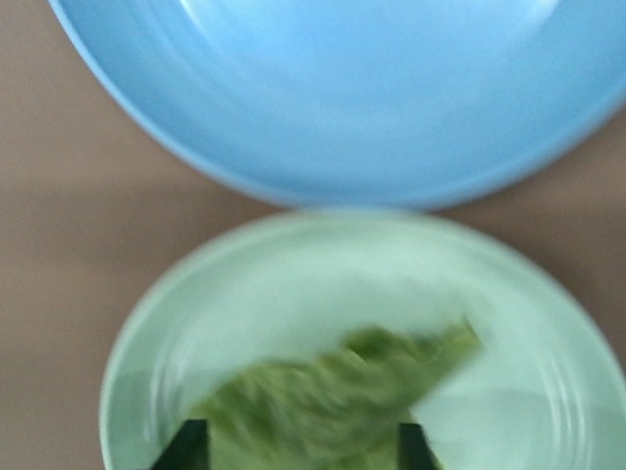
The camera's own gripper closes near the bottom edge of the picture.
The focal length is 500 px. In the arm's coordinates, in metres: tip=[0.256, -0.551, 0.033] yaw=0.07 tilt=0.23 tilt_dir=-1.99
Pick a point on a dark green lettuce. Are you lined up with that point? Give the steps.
Dark green lettuce: at (330, 402)
Spot straight below the gripper: (314, 416)
Error right in the picture ≈ 0.006 m
Error up in the picture ≈ 0.007 m
Picture right, in the arm's axes = (cos(yaw), sin(yaw)) = (cos(0.07), sin(0.07)) = (0.998, 0.070)
Picture up, in the arm's axes = (-sin(yaw), cos(yaw)) = (-0.070, 0.998)
Move = error right × picture right + error up × picture up = 0.006 × (0.998, 0.070) + 0.007 × (-0.070, 0.998) = (0.005, 0.007) m
Goal = tip + move = (0.256, -0.551) + (0.005, 0.007) = (0.261, -0.544) m
Length of the move = √(0.005² + 0.007²) = 0.009 m
Lined up (within 0.02 m)? 0.009 < 0.02, so yes
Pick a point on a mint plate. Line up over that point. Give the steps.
Mint plate: at (562, 383)
Spot straight below the gripper: (314, 416)
Error right in the picture ≈ 0.091 m
Error up in the picture ≈ 0.015 m
Picture right, in the arm's axes = (cos(yaw), sin(yaw)) = (cos(0.07), sin(0.07)) = (0.998, 0.070)
Picture up, in the arm's axes = (-sin(yaw), cos(yaw)) = (-0.070, 0.998)
Move = error right × picture right + error up × picture up = 0.091 × (0.998, 0.070) + 0.015 × (-0.070, 0.998) = (0.090, 0.021) m
Goal = tip + move = (0.256, -0.551) + (0.090, 0.021) = (0.346, -0.530) m
Length of the move = √(0.090² + 0.021²) = 0.092 m
Already lined up (within 0.02 m)? 0.092 ≥ 0.02, so no
